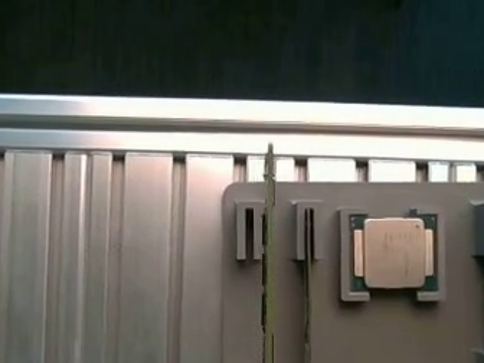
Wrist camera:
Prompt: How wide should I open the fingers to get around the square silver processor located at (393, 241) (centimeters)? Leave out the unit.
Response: 3.9

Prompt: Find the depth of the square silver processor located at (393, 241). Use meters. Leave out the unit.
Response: 0.348

